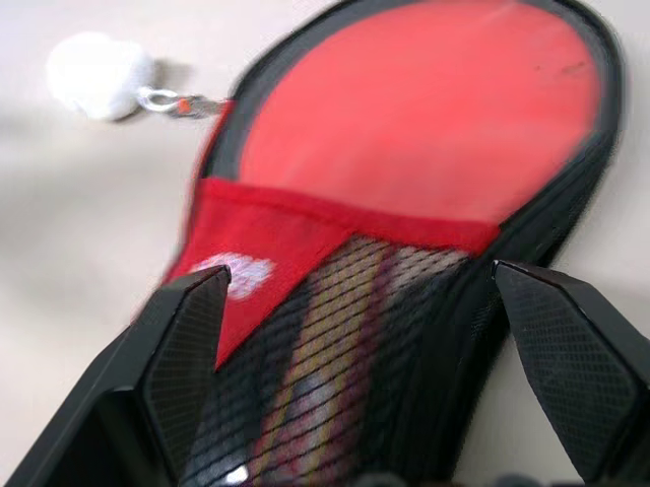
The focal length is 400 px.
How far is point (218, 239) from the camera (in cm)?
16.2
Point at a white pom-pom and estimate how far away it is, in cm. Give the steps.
Pixel: (98, 71)
Edges: (87, 116), (109, 38)
Span in the image = sqrt((109 - 87)**2 + (116 - 38)**2) = 81 px
Real span ~ 4.9 cm
Depth = focal length * real span / span in the image = 400 * 4.9 / 81 = 24.2 cm
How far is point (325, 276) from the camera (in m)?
0.138
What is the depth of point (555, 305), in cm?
7.6
